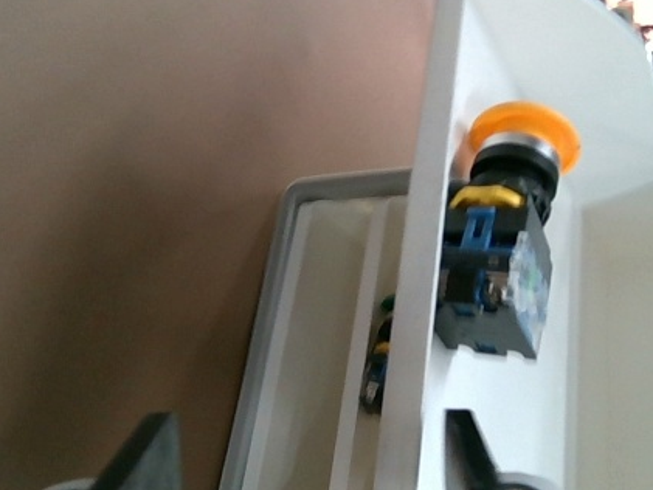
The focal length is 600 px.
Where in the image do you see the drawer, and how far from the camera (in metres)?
(532, 31), 0.280 metres

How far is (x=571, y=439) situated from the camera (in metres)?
0.316

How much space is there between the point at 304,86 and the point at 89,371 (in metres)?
0.285

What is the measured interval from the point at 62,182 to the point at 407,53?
47.2cm

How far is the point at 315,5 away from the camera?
20.25 inches

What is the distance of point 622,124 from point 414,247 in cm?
18.8

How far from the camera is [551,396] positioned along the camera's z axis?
0.309m

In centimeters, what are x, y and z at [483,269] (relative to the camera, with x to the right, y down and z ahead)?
(5.2, 0.8, 19.9)

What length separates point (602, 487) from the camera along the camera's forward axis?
0.306 m

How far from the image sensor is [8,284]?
290 mm

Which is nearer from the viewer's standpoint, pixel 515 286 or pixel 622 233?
pixel 515 286

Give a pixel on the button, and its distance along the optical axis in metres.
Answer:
(498, 251), 0.198 metres

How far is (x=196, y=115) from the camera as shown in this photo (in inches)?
15.52

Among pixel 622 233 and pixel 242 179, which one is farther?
pixel 242 179

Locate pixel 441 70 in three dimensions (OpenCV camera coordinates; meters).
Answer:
(0.043, -0.065, 0.218)

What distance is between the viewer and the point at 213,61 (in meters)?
0.407

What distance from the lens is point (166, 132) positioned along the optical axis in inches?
14.66

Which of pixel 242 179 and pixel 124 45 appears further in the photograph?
pixel 242 179

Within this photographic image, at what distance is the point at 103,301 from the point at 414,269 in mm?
208
